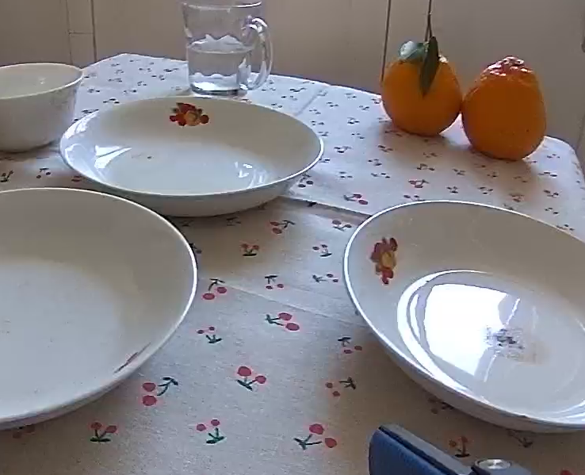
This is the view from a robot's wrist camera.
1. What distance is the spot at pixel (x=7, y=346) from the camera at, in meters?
Approximately 0.241 m.
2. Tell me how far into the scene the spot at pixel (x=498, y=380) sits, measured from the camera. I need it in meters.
The camera is 0.260 m from the spot at pixel (x=498, y=380).
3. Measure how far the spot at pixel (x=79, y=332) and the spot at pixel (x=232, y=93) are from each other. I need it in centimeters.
My estimate is 38.1 cm.
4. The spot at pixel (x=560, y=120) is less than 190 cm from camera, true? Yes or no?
yes
